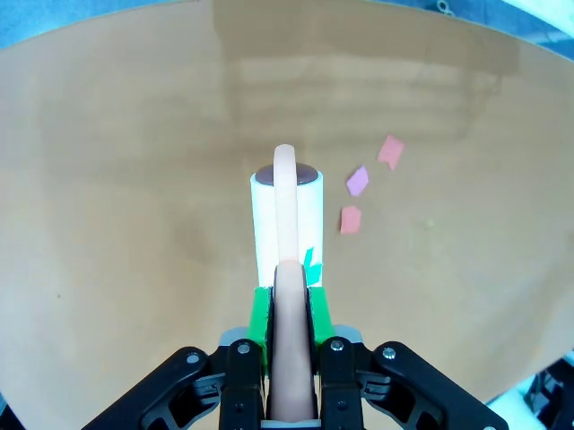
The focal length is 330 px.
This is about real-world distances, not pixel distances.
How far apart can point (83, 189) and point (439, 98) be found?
344 mm

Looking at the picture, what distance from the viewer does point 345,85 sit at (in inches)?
10.42

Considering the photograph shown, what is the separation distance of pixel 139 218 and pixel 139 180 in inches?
1.30

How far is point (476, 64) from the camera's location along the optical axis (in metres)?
0.28

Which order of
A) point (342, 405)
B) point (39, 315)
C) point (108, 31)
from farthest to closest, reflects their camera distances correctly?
1. point (39, 315)
2. point (108, 31)
3. point (342, 405)

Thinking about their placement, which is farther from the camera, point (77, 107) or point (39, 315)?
point (39, 315)

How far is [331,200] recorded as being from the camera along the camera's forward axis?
0.29 m

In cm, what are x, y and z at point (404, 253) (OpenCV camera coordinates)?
(12.3, 3.5, 32.0)

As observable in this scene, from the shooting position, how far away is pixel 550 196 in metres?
0.35

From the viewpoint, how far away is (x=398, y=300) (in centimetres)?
33.5

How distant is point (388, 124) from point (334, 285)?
6.39 inches

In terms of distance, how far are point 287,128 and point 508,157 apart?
267 mm

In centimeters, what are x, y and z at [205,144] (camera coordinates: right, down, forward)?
(-6.6, -6.2, 25.7)

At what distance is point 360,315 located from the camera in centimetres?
33.1

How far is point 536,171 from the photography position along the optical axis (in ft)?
1.09

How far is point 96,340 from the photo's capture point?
0.28 m

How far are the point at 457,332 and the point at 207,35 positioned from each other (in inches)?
17.42

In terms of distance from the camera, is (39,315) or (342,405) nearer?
(342,405)

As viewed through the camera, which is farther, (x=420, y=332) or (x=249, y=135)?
(x=420, y=332)

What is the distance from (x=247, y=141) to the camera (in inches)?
10.37

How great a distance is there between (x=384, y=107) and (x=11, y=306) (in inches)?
17.29

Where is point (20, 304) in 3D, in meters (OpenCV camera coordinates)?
(-0.286, 0.091, 0.258)

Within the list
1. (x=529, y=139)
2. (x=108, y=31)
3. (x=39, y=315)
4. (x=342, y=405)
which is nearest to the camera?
(x=342, y=405)
